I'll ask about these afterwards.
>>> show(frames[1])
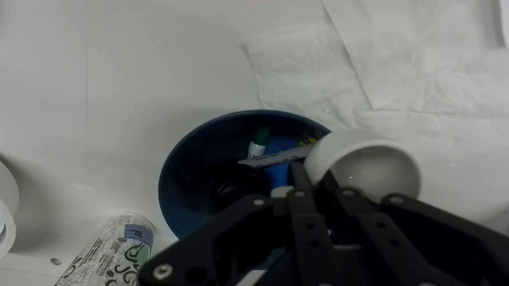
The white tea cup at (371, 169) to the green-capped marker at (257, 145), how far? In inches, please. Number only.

4.4

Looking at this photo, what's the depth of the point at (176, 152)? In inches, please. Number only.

8.8

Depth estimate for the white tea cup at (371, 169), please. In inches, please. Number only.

7.6

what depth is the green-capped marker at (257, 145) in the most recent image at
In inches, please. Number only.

10.8

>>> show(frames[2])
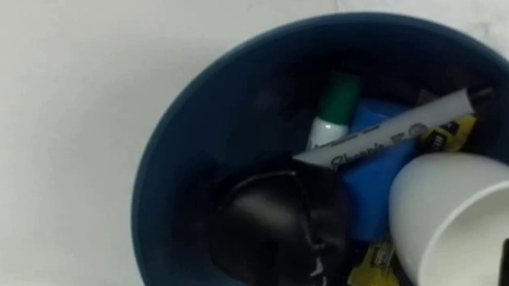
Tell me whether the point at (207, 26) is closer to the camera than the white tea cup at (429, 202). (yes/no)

no

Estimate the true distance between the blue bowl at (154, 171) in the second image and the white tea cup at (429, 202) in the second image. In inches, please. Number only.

4.2

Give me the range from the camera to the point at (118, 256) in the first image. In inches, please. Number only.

11.1

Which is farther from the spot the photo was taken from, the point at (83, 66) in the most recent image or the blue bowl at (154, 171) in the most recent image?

point at (83, 66) in the most recent image

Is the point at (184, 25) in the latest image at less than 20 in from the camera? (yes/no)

yes

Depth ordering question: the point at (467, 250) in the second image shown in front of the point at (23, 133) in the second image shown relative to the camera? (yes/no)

yes

